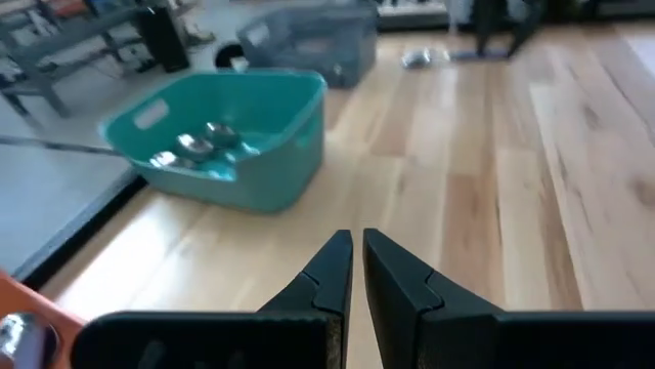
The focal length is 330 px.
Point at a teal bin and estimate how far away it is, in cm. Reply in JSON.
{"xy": [264, 101], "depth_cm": 37.9}
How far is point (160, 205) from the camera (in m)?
0.343
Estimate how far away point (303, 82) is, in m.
0.344
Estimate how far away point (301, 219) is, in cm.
29.9
